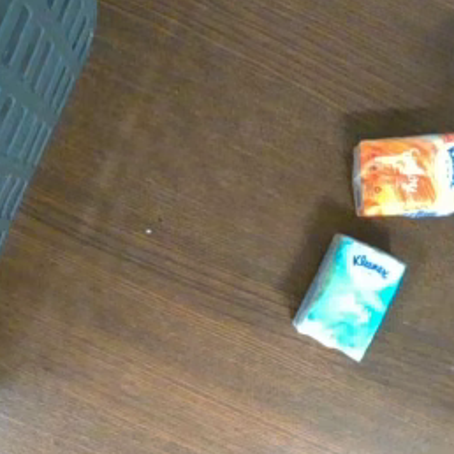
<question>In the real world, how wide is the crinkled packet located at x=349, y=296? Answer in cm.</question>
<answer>Maybe 5.3 cm.</answer>
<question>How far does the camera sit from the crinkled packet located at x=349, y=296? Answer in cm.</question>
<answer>It's about 39.1 cm away.</answer>
